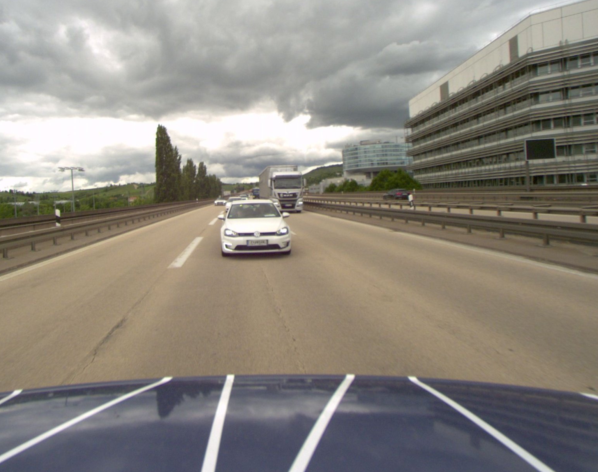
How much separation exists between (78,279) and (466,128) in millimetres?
87226

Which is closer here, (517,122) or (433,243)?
(433,243)

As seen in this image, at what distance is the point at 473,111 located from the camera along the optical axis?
7805 centimetres

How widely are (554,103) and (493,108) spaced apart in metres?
12.6

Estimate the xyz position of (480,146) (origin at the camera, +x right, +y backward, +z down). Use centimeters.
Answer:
(3456, -7722, -1829)

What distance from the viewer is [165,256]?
9.83 m

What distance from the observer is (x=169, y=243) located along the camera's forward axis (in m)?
12.4

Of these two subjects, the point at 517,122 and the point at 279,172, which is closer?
the point at 279,172

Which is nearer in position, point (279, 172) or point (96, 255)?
point (96, 255)

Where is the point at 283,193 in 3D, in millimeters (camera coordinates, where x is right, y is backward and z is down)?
(-1548, -29156, -3551)

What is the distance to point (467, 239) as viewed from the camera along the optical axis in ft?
38.9

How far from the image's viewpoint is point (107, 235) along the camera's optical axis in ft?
47.9

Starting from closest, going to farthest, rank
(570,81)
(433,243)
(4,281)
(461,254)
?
(4,281)
(461,254)
(433,243)
(570,81)

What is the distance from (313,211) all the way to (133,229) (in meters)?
16.1

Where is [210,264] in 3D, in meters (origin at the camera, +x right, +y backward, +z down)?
(-2.31, -8.75, 0.70)

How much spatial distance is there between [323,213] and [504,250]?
56.2 ft

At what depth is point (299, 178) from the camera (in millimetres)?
29545

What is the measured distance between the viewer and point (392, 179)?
237ft

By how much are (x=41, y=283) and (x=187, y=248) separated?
4885 mm

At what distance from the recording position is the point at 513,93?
216 ft

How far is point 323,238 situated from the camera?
43.1 ft

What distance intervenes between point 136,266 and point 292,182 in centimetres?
2260

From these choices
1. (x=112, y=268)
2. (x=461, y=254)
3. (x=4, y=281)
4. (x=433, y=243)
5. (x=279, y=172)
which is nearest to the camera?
(x=4, y=281)
